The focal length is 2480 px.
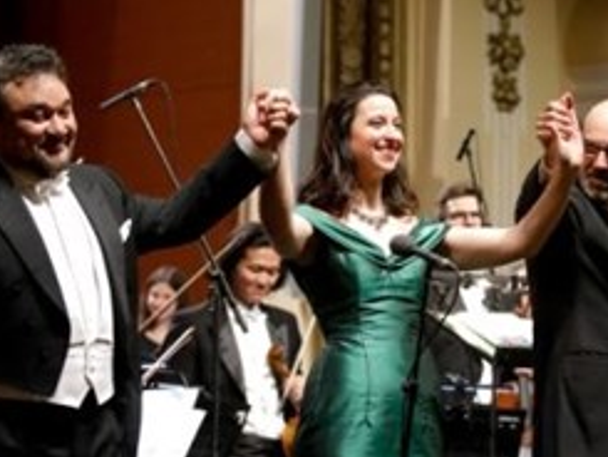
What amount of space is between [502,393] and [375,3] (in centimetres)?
402

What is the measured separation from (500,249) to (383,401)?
395 mm

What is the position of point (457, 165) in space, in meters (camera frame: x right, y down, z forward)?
(0.68, -0.28, 11.01)

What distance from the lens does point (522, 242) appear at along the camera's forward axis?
4.95m

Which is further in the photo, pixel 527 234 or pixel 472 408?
pixel 472 408

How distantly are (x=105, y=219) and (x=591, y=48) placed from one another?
742cm

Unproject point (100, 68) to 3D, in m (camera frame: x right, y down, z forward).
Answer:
(-0.95, -0.75, 11.67)

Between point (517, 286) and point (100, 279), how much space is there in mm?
3318

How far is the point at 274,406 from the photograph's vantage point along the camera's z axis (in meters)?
7.29

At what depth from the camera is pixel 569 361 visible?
5.20m

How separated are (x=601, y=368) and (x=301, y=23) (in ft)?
12.3

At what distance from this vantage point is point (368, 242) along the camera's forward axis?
4.92 meters

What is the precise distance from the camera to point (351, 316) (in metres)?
4.91

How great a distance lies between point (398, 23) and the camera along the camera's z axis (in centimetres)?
1112

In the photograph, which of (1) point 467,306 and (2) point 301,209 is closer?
(2) point 301,209

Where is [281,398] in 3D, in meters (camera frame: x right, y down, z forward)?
(-0.07, 0.50, 7.33)

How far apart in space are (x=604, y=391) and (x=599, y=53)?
667 centimetres

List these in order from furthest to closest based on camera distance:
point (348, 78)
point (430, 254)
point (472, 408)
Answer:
1. point (348, 78)
2. point (472, 408)
3. point (430, 254)

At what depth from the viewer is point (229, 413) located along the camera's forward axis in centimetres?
692

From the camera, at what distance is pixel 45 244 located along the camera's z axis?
445 centimetres

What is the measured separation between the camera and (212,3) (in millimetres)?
11133

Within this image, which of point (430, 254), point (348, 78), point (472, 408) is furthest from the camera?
point (348, 78)

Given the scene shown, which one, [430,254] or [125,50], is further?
[125,50]
